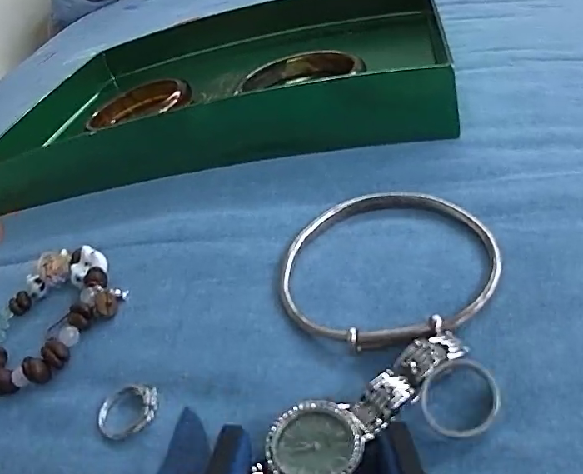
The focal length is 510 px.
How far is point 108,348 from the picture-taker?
0.547 feet

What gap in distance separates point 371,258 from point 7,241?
0.690 feet

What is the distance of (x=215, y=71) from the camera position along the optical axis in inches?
14.73

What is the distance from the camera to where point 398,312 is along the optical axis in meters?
0.146

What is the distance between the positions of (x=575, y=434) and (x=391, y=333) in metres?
0.057

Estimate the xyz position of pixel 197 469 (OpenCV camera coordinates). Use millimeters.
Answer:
(-25, 60, 122)

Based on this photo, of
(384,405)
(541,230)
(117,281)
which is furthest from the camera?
(117,281)

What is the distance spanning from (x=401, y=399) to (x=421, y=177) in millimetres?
102

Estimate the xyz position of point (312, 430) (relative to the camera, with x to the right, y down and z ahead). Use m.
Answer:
(0.005, 0.046, 0.117)

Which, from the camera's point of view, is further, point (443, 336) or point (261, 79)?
point (261, 79)

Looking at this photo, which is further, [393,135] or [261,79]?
[261,79]

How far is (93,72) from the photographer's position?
1.413 feet

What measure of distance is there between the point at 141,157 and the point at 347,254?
13.1 cm

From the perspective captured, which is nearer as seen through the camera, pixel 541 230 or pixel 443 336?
pixel 443 336

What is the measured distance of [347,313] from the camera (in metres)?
0.151

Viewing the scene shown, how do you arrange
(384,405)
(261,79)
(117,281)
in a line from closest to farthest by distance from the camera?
(384,405)
(117,281)
(261,79)

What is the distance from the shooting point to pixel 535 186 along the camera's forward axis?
17.5 centimetres

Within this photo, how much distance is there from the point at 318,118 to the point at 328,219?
0.189 ft

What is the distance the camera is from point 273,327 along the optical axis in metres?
0.154

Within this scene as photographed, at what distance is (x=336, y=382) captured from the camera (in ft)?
0.436

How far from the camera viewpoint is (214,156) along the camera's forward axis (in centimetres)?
24.2

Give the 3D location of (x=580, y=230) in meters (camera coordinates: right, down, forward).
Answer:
(0.096, -0.005, 0.152)

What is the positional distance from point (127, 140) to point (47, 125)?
17.3 centimetres
